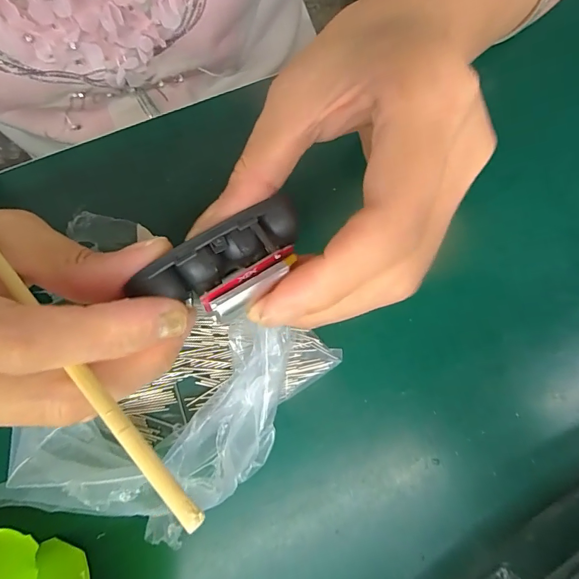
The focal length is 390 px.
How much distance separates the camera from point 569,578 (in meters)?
0.13

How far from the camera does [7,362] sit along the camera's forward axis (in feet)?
0.30

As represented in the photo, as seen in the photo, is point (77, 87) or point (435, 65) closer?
point (435, 65)

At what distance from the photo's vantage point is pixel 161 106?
0.945 feet

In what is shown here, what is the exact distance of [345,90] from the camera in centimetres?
11.9

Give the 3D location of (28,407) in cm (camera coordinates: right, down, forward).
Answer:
(-7.0, 3.1, 10.3)

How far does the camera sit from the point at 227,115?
24.8 cm

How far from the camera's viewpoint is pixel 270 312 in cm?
10.8

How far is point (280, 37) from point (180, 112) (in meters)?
0.14

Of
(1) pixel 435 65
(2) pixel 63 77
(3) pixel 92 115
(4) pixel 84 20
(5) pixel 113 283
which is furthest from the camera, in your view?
(3) pixel 92 115

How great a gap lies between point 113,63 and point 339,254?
0.685 ft

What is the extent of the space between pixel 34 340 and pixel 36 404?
0.02m

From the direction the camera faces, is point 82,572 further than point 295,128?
Yes

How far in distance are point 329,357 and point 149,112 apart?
0.23 meters

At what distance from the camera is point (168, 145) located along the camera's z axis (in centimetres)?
24.7

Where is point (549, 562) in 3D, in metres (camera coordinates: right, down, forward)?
(0.102, 0.108, 0.152)

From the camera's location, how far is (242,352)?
15.3cm

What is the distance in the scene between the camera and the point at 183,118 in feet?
0.81

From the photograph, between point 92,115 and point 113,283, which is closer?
point 113,283

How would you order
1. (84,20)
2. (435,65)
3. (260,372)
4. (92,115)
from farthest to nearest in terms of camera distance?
(92,115)
(84,20)
(260,372)
(435,65)

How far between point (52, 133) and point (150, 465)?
9.70 inches

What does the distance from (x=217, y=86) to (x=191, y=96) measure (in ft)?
0.11

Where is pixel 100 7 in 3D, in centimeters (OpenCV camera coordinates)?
(-9.3, -13.9, 19.1)
